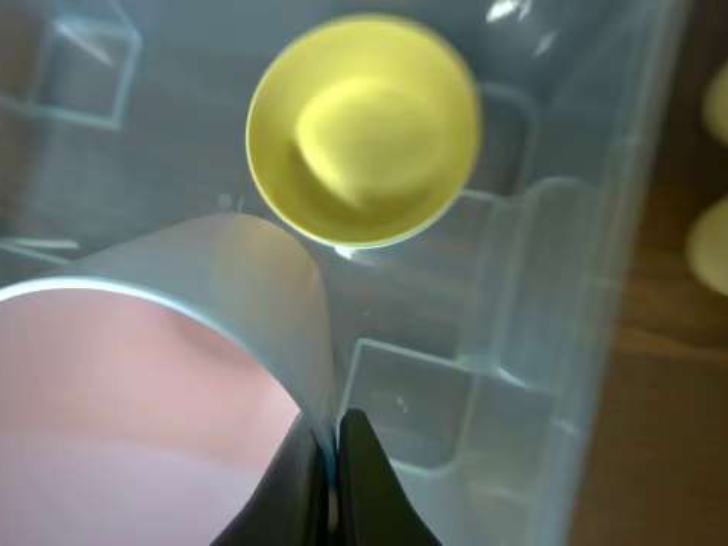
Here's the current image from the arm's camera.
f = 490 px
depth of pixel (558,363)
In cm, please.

Depth: 30.0 centimeters.

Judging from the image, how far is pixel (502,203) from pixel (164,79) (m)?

Straight line: 0.247 meters.

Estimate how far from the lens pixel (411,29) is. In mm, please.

Its depth is about 256 millimeters.

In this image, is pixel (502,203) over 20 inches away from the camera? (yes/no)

no

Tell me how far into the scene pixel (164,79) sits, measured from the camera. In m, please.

It's roughly 0.337 meters from the lens.

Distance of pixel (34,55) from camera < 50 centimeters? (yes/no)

yes

